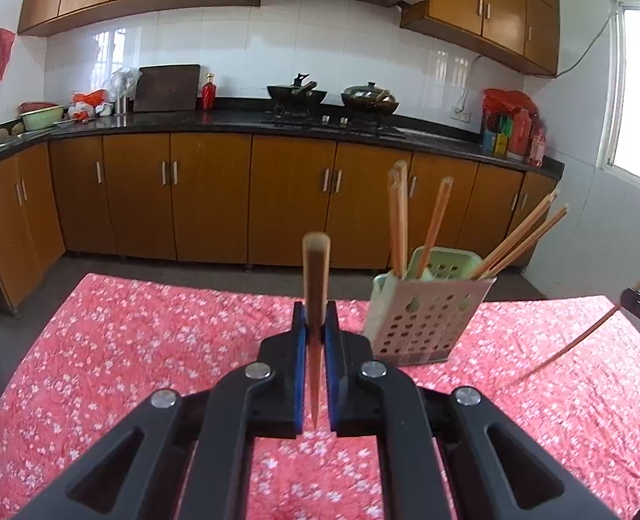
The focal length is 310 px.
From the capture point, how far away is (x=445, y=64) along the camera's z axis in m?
1.601

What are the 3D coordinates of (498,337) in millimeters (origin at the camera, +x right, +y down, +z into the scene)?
(292, 132, 428)

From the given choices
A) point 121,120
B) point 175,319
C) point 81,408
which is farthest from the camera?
point 121,120

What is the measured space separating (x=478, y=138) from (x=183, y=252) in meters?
2.072

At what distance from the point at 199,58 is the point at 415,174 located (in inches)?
55.81

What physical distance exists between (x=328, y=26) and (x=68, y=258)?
2077 millimetres

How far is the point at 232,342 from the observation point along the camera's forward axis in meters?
0.365

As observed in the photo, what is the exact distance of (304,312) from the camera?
0.348 ft

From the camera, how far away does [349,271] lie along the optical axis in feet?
5.554

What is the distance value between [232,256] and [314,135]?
28.34 inches

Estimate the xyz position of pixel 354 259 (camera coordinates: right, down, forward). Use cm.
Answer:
(18.2, -0.5, 161.5)

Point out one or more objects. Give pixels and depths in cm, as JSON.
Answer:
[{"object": "floral tablecloth", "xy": [142, 350], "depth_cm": 32.0}]

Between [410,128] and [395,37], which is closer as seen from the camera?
[395,37]

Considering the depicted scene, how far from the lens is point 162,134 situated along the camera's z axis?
1.132m

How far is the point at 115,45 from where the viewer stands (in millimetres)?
1245

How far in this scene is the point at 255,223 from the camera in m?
1.430

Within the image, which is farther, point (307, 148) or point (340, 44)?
point (340, 44)

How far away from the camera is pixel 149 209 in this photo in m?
1.306
